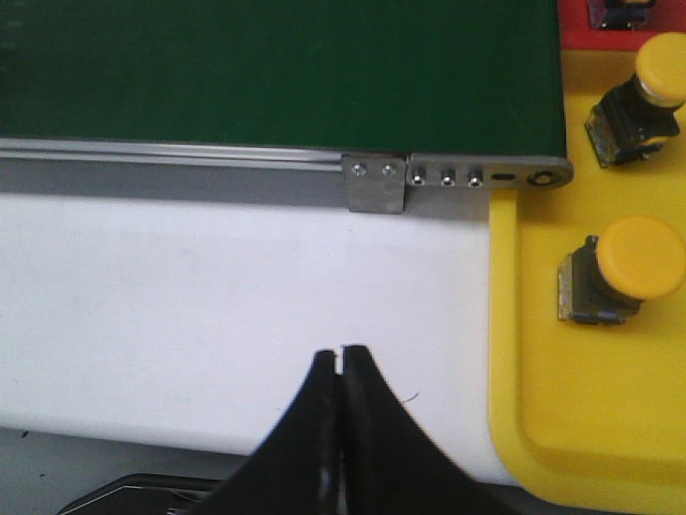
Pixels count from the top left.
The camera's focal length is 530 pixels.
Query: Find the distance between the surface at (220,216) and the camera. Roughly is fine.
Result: Judging by eye, the surface at (220,216) is 0.34 metres from the camera.
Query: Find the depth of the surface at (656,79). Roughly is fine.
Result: The distance between the lens and the surface at (656,79) is 0.26 metres.
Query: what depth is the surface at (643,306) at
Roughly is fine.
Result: The camera sees the surface at (643,306) at a depth of 0.30 metres.
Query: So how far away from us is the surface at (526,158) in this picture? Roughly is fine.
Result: Judging by eye, the surface at (526,158) is 0.26 metres from the camera.
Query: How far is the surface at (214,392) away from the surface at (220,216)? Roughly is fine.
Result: The distance separating the surface at (214,392) and the surface at (220,216) is roughly 0.11 metres.
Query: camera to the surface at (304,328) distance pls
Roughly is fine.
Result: From the viewpoint of this photo, the surface at (304,328) is 0.31 metres away.
